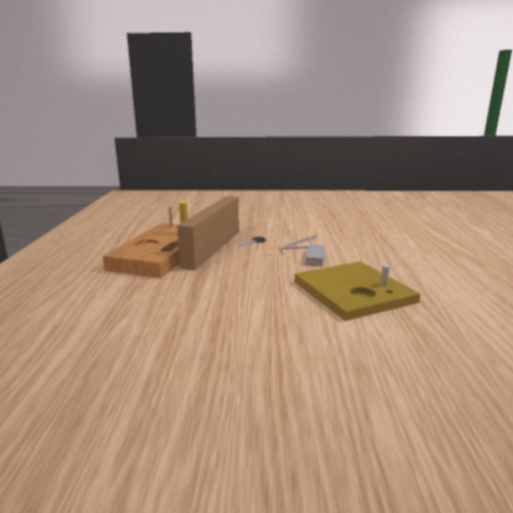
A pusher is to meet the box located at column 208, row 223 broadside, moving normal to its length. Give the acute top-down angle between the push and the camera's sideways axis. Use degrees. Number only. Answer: 18
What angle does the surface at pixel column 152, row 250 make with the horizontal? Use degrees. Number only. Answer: 5
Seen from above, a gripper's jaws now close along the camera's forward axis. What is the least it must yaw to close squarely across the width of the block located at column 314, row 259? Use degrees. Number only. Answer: 78
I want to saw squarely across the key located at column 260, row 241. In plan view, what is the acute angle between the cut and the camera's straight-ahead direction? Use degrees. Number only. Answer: 43
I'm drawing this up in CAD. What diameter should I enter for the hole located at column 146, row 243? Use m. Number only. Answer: 0.034
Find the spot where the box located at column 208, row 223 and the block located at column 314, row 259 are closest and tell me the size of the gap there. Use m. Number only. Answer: 0.127
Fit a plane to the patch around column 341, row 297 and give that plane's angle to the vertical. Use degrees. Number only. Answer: 90
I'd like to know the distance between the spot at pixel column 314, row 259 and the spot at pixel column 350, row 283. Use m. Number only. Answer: 0.086
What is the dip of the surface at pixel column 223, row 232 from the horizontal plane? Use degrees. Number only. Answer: 90
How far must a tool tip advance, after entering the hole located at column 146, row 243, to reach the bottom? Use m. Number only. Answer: 0.005
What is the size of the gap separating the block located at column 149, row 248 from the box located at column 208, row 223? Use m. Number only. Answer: 0.009
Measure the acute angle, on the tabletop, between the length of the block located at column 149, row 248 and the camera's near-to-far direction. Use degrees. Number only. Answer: 17
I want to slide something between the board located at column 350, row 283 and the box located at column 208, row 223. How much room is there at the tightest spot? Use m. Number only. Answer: 0.130
